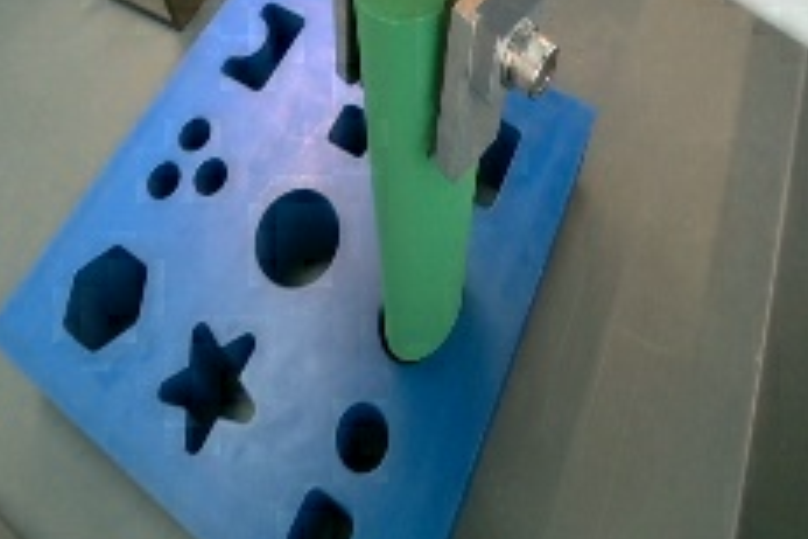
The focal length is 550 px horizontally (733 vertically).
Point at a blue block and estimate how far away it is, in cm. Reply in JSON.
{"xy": [218, 337], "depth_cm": 25.7}
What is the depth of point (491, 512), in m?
0.261
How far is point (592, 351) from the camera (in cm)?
28.7
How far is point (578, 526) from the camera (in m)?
0.254
